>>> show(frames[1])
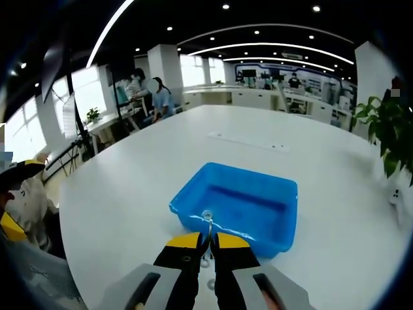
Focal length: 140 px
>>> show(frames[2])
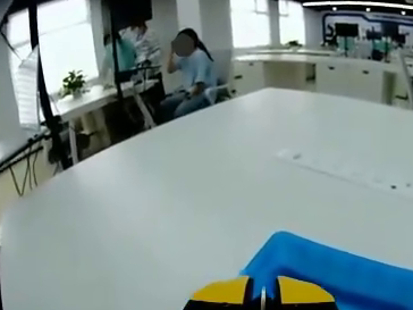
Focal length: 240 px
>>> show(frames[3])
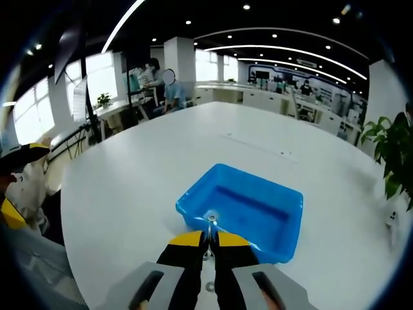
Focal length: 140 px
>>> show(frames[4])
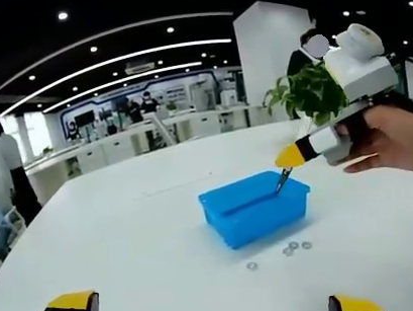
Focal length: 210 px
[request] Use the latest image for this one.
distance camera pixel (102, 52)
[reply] 3.84 m
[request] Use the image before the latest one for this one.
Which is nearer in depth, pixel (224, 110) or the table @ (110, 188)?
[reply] the table @ (110, 188)
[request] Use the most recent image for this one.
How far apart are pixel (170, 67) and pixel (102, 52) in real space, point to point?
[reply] 1.90 m
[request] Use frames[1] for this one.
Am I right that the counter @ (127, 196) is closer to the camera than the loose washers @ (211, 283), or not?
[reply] no
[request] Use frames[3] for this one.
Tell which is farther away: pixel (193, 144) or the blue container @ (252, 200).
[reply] pixel (193, 144)
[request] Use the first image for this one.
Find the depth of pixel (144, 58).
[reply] 3.58 m
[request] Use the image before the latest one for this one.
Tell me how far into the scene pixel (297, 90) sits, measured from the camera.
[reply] 3.61 m
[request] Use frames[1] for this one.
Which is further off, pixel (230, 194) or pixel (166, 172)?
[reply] pixel (166, 172)
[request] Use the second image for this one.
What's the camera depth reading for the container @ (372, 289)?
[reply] 0.16 m
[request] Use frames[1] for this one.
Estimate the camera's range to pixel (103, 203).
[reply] 0.25 m
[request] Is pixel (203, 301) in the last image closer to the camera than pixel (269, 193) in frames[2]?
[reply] yes
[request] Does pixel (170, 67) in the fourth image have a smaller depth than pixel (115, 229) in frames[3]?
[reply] no
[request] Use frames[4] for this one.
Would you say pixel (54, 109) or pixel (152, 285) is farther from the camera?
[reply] pixel (54, 109)
